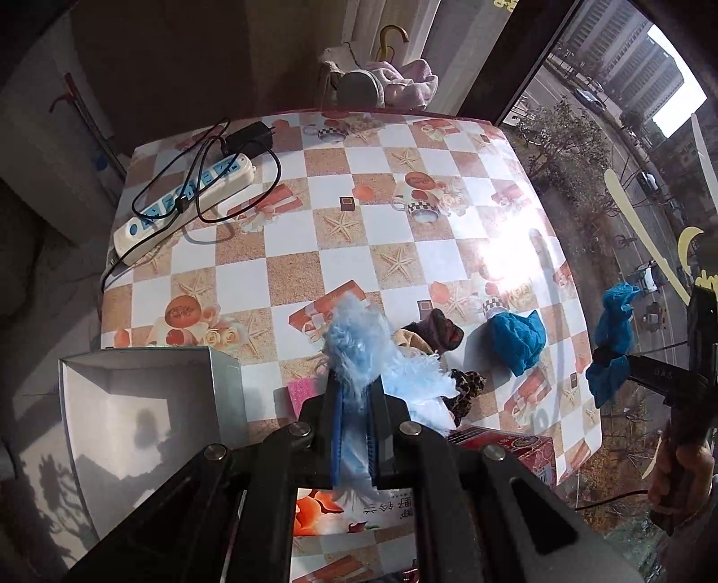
depth from camera for the point at [399, 293] -> 13.5 inches
Along the viewing direction, how far away is the point at [266, 378]? -> 11.5 inches
Depth reading at the point at [311, 326]? -> 12.5 inches
From this vantage point, how far off is the point at [393, 243]? -> 14.3 inches
What's the depth of the point at [415, 446] in this frame? -> 2.8 inches
how far apart the point at [311, 326] and the point at [415, 446] -> 10.0 inches
